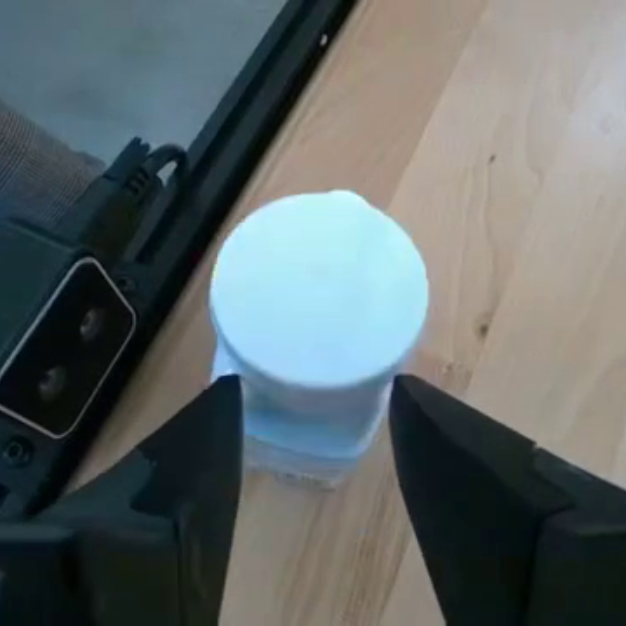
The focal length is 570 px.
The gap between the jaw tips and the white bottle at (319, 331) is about 0.017 m.
